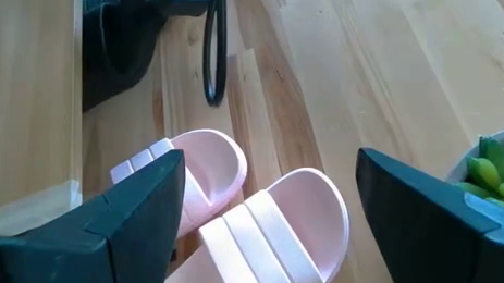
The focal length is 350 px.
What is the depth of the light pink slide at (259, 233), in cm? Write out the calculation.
Actual size ≈ 13.1 cm
Opposite edges: (199, 233), (348, 233)
Apparent size = 348 − 199 = 149 px
Depth = focal length × actual size / apparent size = 350 × 13.1 / 149 = 30.8 cm
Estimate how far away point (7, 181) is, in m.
0.296
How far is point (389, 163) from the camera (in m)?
0.093
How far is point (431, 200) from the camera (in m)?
0.071
